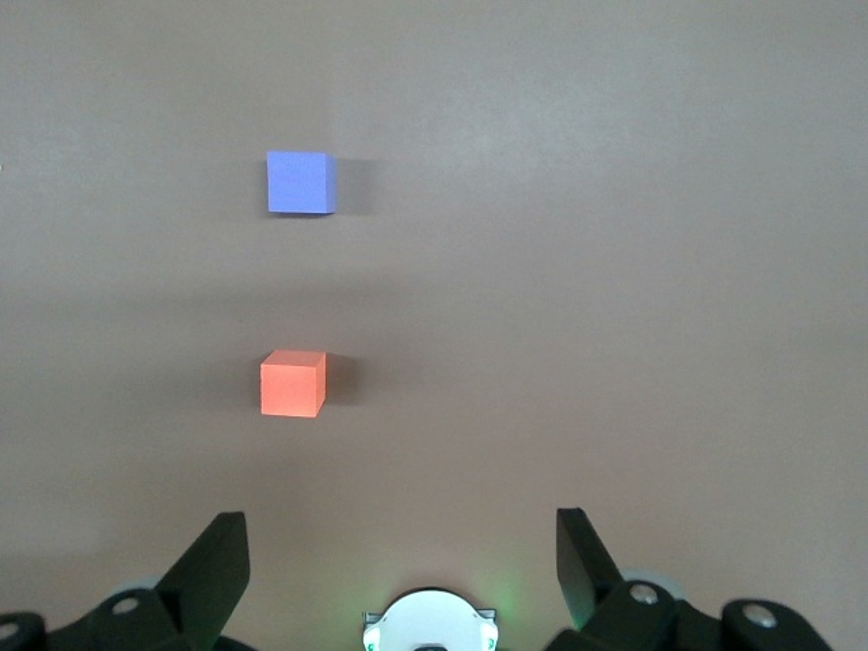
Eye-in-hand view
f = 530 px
- Hey, if someone wanted to slide the blue block at x=300, y=175 so it lines up with the gripper, would they push it right or left in the photo?
= right
- Which way does the orange block at x=290, y=373 have to go in the picture to reach the blue block at x=300, y=175? Up or down?
= up
- would the gripper's fingertips end up short of the orange block at x=290, y=373 after going 20 inches forward? Answer yes or no.
= No.
